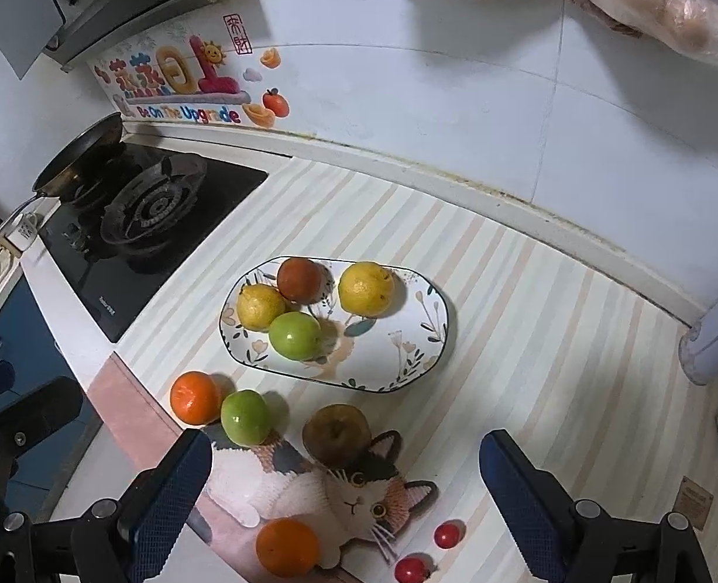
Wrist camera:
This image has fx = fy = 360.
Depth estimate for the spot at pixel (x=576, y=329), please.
around 385 mm
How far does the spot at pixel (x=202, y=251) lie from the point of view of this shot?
around 550 mm
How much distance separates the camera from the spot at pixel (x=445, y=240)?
around 484 mm
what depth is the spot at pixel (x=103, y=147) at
around 667 mm
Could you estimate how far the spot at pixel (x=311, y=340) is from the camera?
around 379 mm
